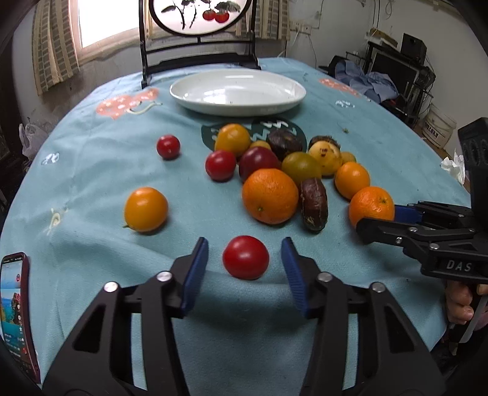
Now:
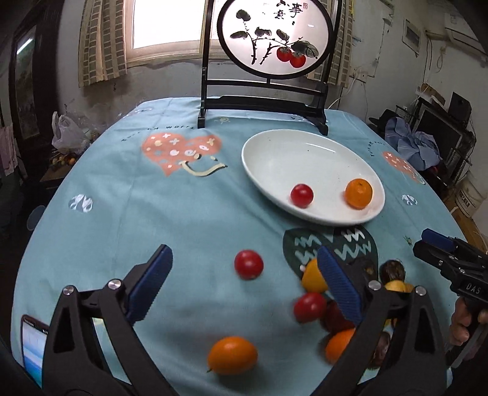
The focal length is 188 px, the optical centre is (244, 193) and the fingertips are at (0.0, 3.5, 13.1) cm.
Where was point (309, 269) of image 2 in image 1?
[219, 137]
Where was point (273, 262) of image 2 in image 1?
[192, 146]
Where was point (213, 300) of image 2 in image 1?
[140, 177]
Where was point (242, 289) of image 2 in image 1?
[163, 166]
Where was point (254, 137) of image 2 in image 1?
[184, 79]
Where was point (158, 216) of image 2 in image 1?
[106, 142]
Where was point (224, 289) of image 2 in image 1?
[149, 169]
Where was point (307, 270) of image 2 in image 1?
[218, 139]
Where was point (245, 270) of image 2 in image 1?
[163, 148]
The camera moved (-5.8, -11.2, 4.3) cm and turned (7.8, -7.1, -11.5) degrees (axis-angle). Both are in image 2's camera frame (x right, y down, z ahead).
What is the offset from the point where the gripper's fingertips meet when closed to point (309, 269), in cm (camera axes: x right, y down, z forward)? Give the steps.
Same point in image 1: (219, 137)
Lens distortion: too large to triangulate
Estimated depth ≈ 16.5 cm
Right of the camera ≈ 6.4 cm
Down from the camera ≈ 7.5 cm
From the fingertips = (right, down, depth) − fingertips = (6.4, 7.5, 16.5) − (0.0, 3.5, 13.1) = (6.4, 4.0, 3.4) cm
Would the fingertips close on that exact spot? no
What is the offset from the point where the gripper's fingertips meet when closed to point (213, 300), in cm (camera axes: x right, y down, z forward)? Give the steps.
Same point in image 1: (140, 177)
Lens distortion: too large to triangulate
Estimated depth ≈ 15.5 cm
Right of the camera ≈ -2.9 cm
Down from the camera ≈ 10.2 cm
From the fingertips = (right, down, depth) − fingertips = (-2.9, 10.2, 15.5) − (0.0, 3.5, 13.1) = (-2.9, 6.7, 2.4) cm
Would the fingertips close on that exact spot? no
